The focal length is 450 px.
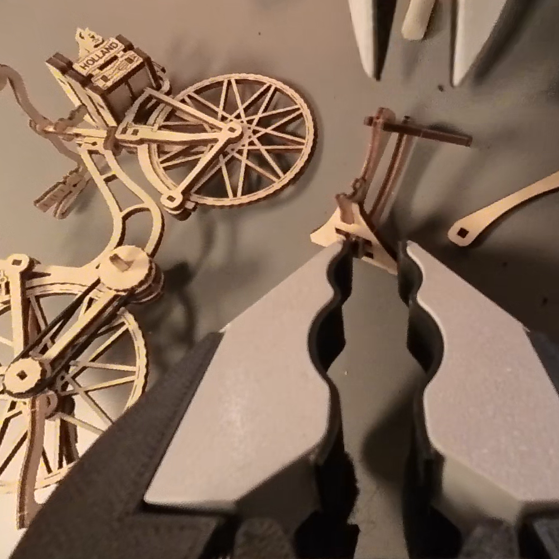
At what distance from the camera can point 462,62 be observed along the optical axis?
0.130 meters

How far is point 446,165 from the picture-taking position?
15.7 centimetres

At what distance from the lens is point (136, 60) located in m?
0.195

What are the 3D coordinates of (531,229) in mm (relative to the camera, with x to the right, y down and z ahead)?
(84, -17, 134)

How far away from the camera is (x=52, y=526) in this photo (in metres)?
0.068

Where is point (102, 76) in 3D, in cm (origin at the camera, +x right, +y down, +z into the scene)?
(-6.2, -7.7, 19.3)

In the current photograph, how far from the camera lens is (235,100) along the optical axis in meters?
0.212

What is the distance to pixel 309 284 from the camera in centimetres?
11.1

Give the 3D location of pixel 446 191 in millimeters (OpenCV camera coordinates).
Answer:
(62, -32, 153)

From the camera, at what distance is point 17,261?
7.17 inches

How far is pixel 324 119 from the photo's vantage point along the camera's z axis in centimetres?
19.0

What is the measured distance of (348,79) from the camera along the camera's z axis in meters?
0.191

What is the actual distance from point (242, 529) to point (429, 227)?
11.9cm
